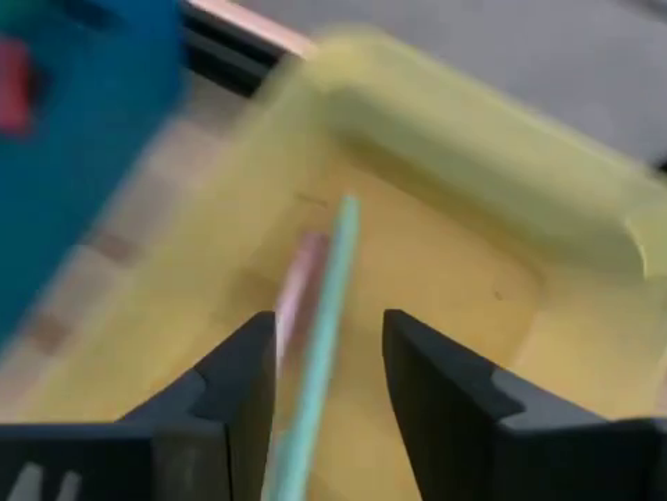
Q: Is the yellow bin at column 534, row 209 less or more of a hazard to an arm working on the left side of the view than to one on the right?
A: less
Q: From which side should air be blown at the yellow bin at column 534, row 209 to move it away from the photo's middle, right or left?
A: left
